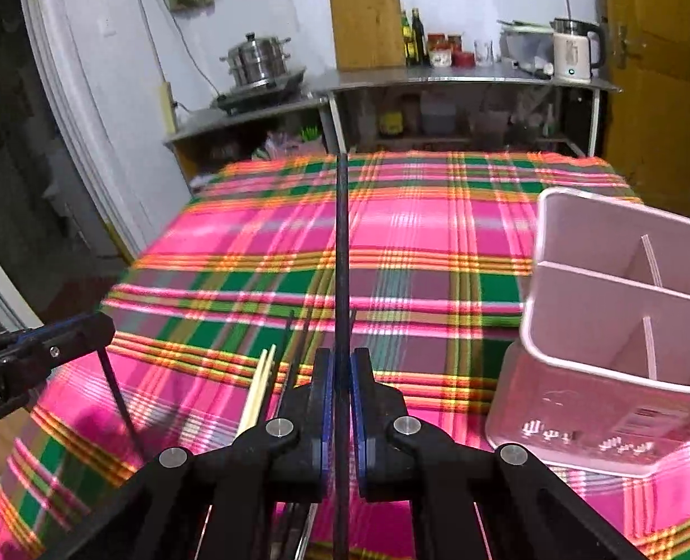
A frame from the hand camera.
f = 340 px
Compute the depth of point (498,90) in camera coordinates. In cm, please. Round it. -> About 124 cm
Compute the depth of point (295,281) in camera coordinates. In cm, please. Round it. -> About 35 cm
Compute the depth of point (520,427) in camera coordinates. In cm, please. Round it. -> About 17 cm
Compute the depth of point (138,103) in camera coordinates. In cm, please. Round it. -> About 105 cm
Compute the depth of point (361,352) in camera coordinates. In cm, please. Round it. -> About 12 cm
Compute the depth of point (389,52) in camera coordinates. In cm, please. Round it. -> About 123 cm
depth of point (147,389)
In cm, please. Round it. -> About 28 cm
how far between point (498,90) and point (147,389)
In cm, please. Round it. -> About 160 cm
